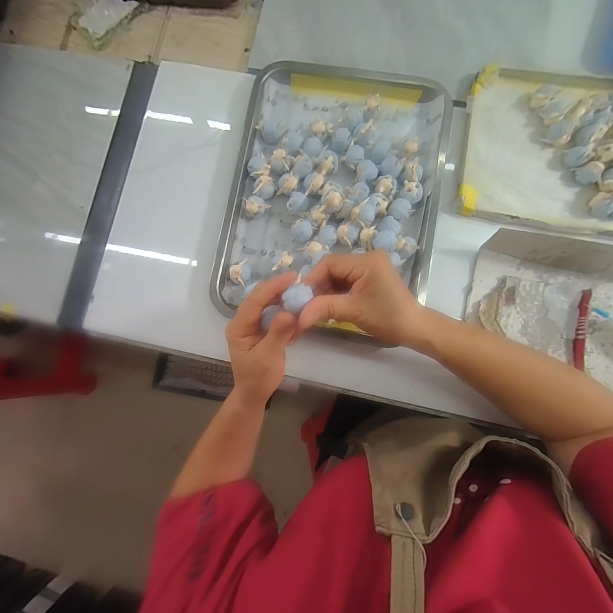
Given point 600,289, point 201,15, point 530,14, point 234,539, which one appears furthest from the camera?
point 201,15

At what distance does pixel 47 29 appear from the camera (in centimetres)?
44.7

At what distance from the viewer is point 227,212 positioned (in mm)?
356

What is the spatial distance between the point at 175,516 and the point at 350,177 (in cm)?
44.5

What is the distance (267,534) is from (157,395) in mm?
1314

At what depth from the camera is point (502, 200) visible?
14.19 inches

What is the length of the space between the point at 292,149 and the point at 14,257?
0.439m

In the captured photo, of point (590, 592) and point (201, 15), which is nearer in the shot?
point (590, 592)

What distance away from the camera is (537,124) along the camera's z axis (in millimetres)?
363

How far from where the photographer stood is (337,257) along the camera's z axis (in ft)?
0.761

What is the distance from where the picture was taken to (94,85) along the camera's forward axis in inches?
16.65

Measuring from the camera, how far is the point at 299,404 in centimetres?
109.5

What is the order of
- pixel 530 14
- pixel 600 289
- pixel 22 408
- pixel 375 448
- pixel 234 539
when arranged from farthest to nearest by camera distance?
pixel 22 408, pixel 530 14, pixel 600 289, pixel 375 448, pixel 234 539

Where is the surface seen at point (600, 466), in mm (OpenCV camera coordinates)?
(232, 127, 221)

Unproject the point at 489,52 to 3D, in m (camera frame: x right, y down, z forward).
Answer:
(0.247, -0.343, 0.376)

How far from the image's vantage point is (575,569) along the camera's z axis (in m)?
0.167

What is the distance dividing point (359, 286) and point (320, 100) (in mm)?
314

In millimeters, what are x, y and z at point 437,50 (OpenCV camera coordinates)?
(186, -363, 395)

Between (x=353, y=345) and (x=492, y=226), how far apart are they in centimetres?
23.2

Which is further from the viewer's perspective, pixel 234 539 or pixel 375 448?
pixel 375 448

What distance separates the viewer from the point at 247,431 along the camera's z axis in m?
0.299

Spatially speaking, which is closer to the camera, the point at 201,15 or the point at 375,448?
the point at 375,448

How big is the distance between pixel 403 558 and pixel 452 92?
510mm
